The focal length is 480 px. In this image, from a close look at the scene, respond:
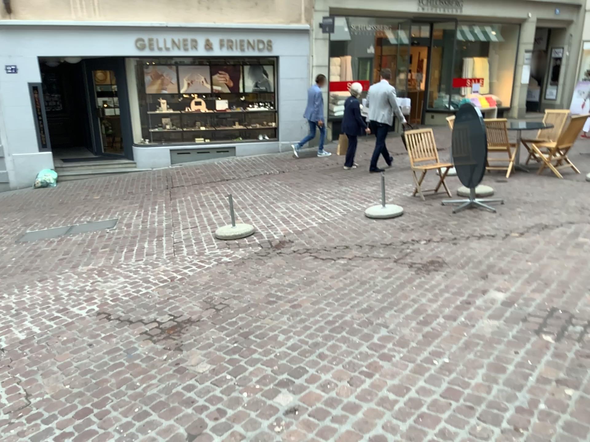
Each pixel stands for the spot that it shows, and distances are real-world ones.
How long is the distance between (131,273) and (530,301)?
3425 mm

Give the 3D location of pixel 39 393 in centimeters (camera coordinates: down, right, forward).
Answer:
(97, -141, 273)

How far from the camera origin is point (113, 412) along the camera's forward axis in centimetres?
246

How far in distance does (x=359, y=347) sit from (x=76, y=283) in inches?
118

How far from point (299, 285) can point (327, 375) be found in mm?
1344

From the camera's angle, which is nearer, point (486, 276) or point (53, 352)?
point (53, 352)

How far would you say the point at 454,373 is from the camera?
98.3 inches

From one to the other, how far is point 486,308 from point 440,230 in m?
1.86

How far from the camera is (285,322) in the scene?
10.7 feet

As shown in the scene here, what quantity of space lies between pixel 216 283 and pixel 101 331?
3.40ft

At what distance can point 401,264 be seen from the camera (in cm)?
411

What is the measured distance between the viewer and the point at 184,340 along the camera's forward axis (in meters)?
3.17

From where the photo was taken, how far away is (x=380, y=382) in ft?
8.13

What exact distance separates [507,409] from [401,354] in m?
0.65

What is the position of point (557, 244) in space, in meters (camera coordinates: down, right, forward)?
(0.20, 2.34, 4.23)

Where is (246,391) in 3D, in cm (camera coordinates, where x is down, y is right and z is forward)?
(88, -23, 252)

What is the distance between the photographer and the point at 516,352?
8.61 feet

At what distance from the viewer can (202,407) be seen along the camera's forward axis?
7.94 ft

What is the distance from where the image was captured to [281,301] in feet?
11.9
